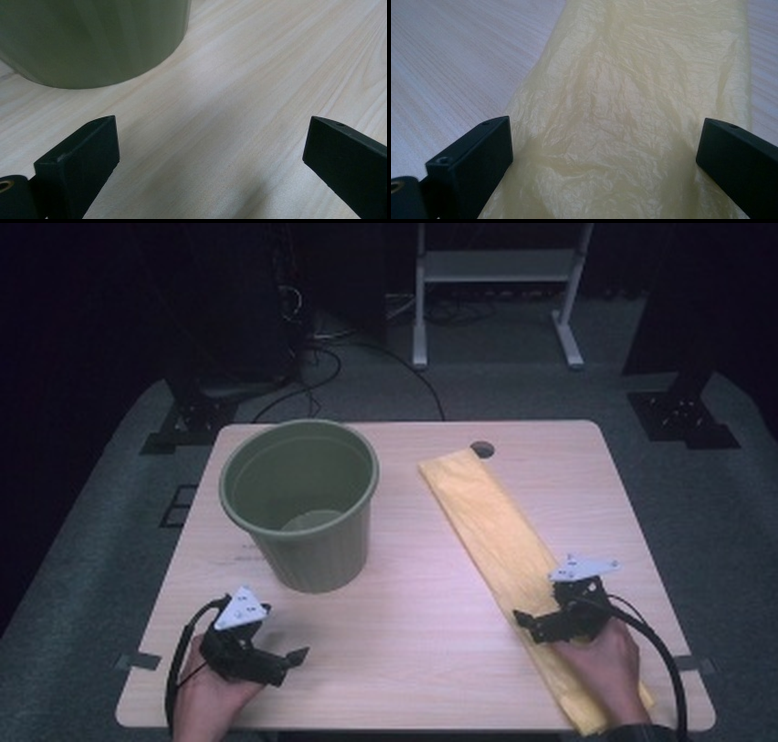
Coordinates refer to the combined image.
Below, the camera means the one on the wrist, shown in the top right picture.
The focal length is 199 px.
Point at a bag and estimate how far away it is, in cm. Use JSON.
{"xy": [628, 113], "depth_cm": 11.0}
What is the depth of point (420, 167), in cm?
9.3
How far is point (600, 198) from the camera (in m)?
0.09
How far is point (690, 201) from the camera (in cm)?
9.1
